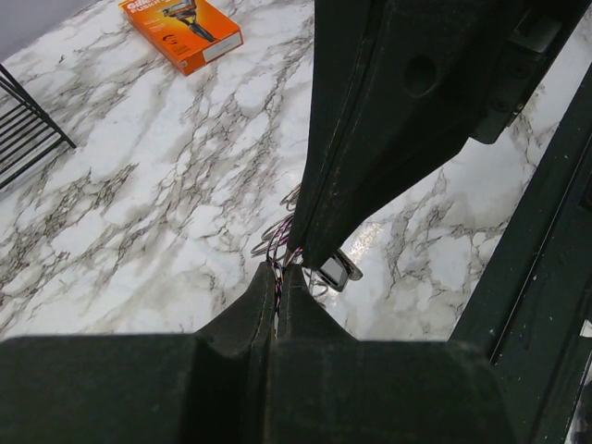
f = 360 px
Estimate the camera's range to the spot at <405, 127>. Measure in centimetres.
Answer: About 9.8 cm.
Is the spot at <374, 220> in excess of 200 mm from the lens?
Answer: Yep
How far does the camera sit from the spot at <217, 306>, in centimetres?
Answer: Close to 33.3 cm.
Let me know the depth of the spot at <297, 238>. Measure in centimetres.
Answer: It's 13.4 cm away.
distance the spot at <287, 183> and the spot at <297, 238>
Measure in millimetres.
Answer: They're about 264 mm apart.
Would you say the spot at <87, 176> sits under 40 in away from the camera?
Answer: Yep
